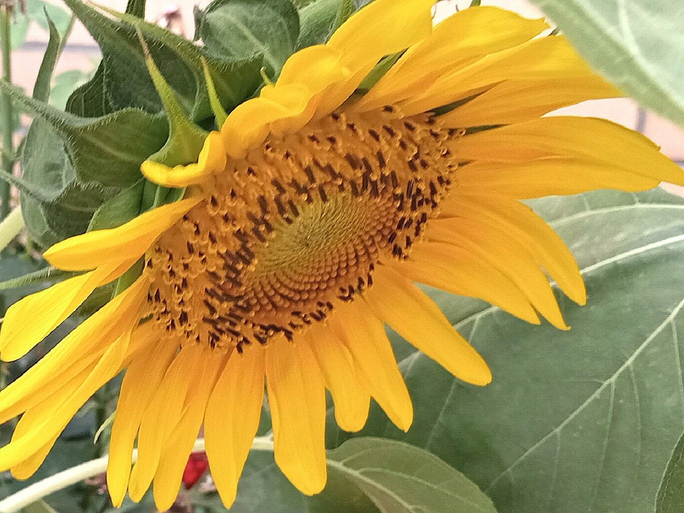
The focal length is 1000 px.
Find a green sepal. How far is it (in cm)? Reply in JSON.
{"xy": [176, 120], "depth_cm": 27.2}
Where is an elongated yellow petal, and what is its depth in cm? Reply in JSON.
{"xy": [547, 177], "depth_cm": 33.2}
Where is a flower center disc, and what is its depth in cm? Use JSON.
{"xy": [300, 227], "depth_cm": 33.1}
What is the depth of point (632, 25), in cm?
18.9
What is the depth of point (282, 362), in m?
0.362
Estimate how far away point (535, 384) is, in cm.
37.4
